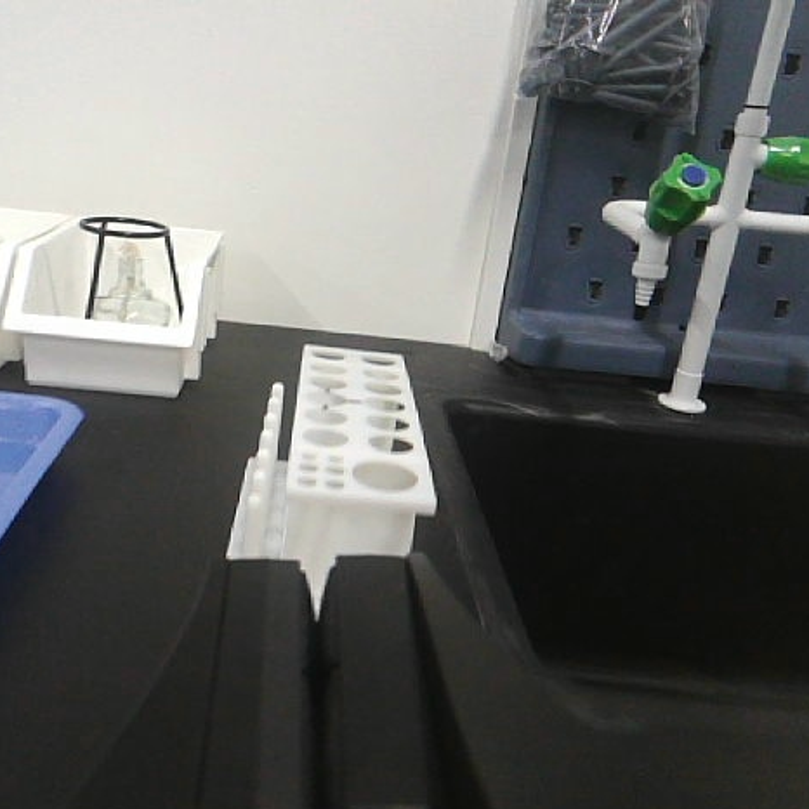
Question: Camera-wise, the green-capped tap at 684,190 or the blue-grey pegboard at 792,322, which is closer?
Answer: The green-capped tap.

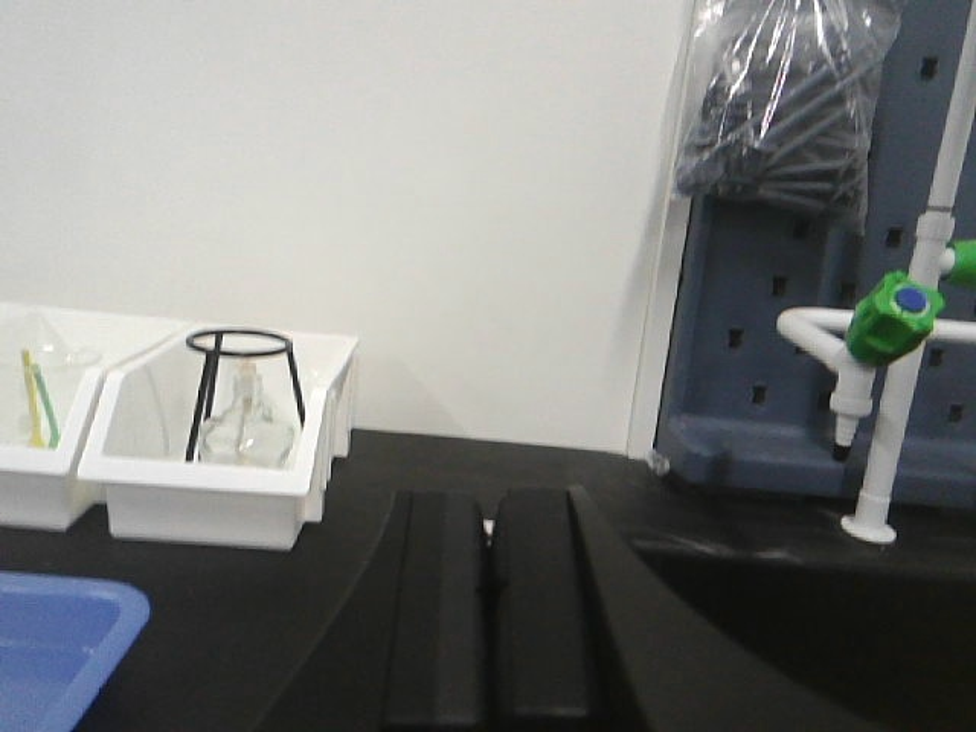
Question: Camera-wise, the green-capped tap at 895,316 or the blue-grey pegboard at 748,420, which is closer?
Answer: The green-capped tap.

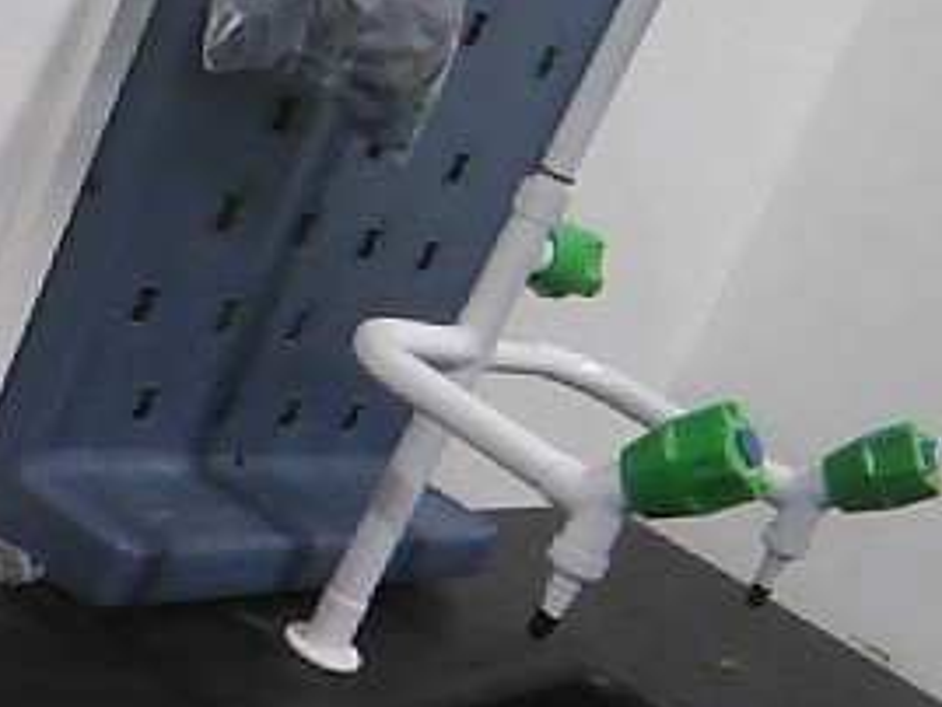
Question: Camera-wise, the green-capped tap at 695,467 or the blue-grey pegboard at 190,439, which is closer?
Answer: The green-capped tap.

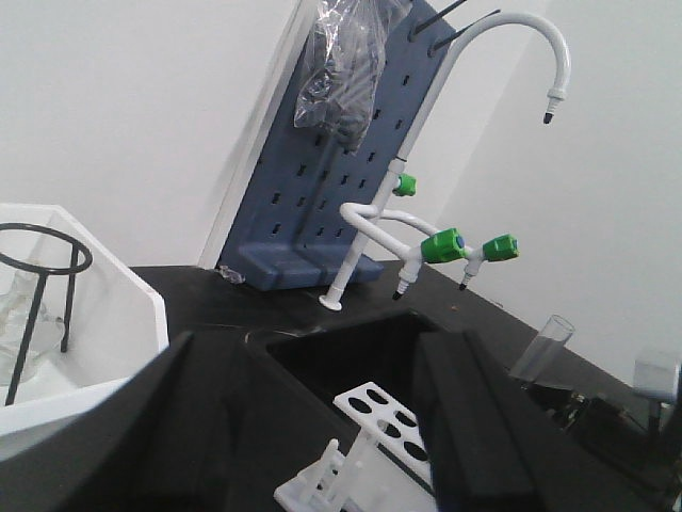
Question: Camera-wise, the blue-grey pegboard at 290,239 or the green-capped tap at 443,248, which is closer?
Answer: The green-capped tap.

